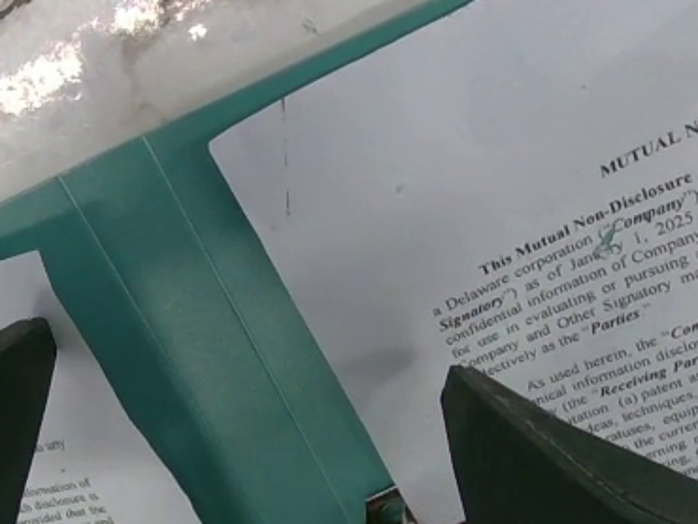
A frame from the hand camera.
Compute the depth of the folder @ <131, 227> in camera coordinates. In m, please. 0.158 meters
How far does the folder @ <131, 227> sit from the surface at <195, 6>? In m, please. 0.048 meters
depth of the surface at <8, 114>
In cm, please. 14.8 centimeters
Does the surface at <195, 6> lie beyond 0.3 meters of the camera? nope
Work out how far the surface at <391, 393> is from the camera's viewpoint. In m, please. 0.176 meters
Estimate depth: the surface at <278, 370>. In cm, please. 17.4 centimeters
